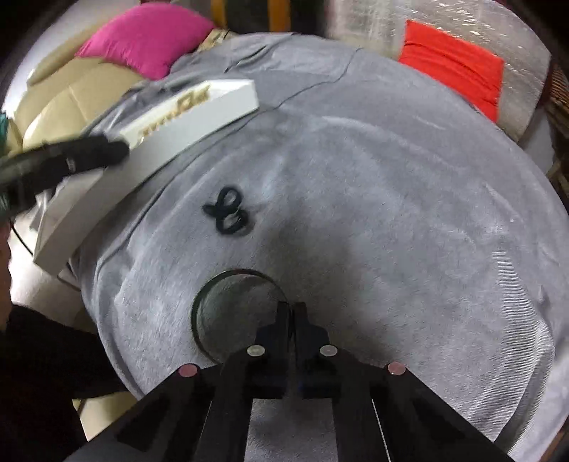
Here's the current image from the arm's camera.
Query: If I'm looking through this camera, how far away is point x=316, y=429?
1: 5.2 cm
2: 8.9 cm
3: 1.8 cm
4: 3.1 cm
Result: 2: 8.9 cm
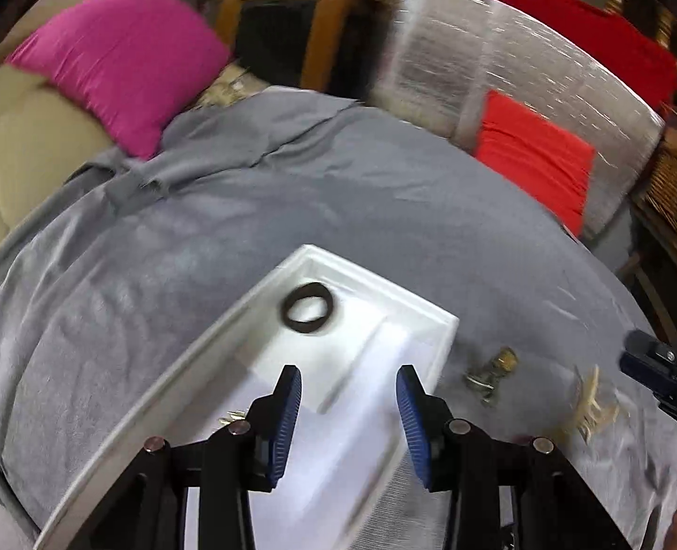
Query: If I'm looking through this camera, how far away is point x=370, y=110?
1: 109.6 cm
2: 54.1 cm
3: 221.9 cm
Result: 2: 54.1 cm
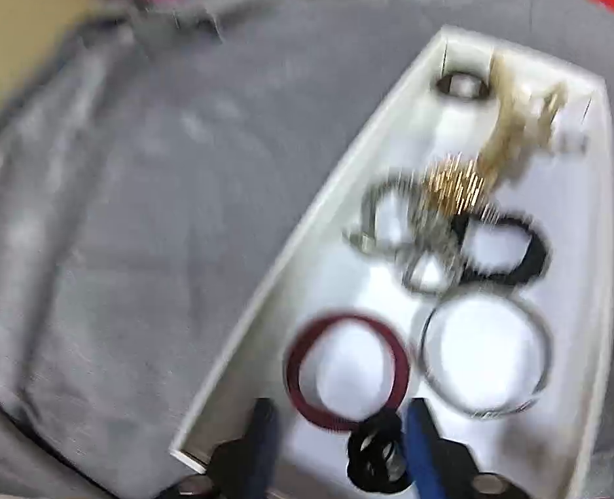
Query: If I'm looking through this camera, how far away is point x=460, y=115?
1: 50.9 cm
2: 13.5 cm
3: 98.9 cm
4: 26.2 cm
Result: 4: 26.2 cm
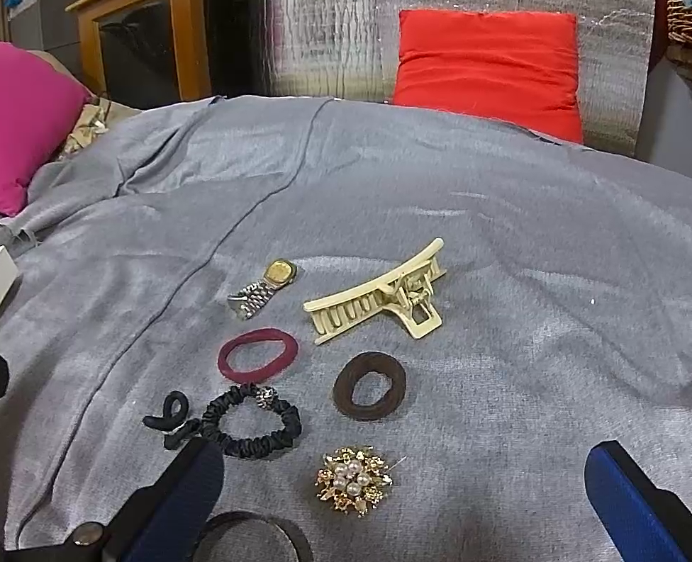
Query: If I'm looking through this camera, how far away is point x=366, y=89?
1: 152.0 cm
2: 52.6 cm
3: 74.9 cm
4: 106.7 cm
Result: 4: 106.7 cm
